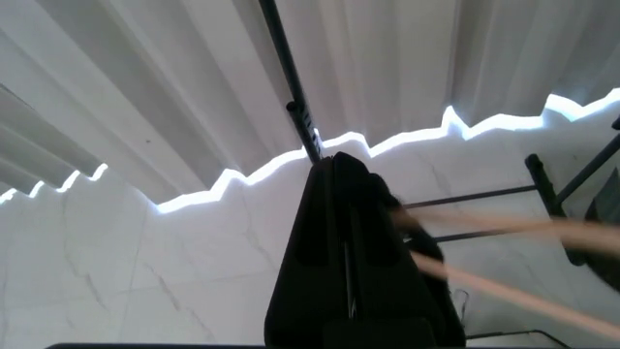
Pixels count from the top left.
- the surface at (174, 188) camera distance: 1.46 metres
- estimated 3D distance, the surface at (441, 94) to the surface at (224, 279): 1.12 metres
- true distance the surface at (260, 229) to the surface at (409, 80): 0.82 metres
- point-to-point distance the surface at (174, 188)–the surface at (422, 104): 1.15 metres
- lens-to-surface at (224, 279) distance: 1.23 metres
